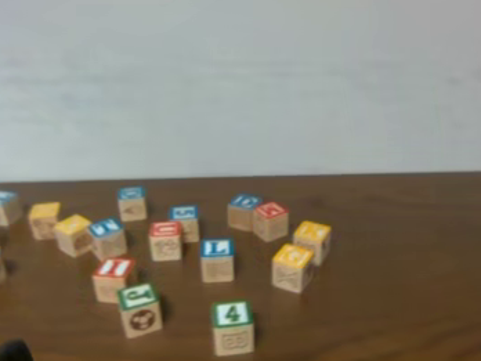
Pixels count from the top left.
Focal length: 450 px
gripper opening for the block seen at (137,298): 3.0 centimetres
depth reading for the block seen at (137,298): 37.2 centimetres
